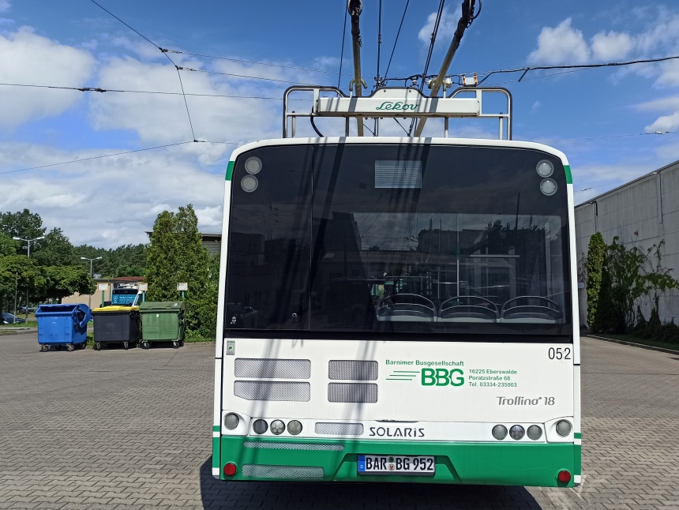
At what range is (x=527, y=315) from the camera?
513 cm

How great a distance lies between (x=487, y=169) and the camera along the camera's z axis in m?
5.33

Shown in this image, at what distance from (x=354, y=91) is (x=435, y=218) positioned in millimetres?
2735

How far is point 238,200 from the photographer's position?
536cm

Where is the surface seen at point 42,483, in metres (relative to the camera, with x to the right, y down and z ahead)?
(-2.68, 2.06, 6.73)

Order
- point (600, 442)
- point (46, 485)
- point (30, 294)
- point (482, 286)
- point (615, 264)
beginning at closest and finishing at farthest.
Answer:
1. point (482, 286)
2. point (46, 485)
3. point (600, 442)
4. point (615, 264)
5. point (30, 294)

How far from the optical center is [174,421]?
1022 cm

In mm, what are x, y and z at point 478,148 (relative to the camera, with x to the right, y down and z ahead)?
(1032, -793, 5381)

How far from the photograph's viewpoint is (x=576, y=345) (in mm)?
5119

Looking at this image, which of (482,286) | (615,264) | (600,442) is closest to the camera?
(482,286)

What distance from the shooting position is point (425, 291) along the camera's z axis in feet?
16.8

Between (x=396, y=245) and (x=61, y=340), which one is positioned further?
(x=61, y=340)

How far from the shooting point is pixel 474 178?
17.4ft

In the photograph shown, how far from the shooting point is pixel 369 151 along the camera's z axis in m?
5.41

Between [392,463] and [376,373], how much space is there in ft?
2.04

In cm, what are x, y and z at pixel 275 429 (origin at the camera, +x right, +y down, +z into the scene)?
(-45, 121, 512)

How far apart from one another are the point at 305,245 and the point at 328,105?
1662 mm

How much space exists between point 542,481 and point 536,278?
140 centimetres

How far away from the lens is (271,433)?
16.8 feet

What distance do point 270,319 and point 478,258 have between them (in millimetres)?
1537

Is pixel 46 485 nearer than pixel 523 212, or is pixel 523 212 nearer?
pixel 523 212

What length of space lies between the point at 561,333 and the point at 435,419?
107 cm
